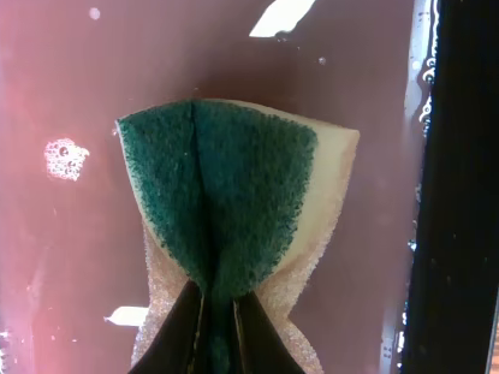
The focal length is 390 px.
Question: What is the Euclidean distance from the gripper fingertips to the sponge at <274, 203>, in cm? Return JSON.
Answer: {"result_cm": 2.8}

